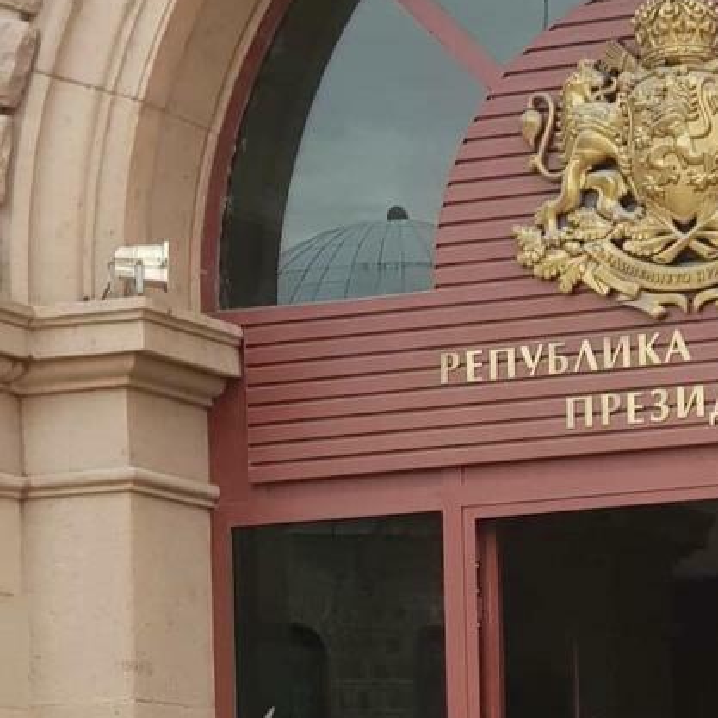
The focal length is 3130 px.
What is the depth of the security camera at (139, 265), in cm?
1206.2
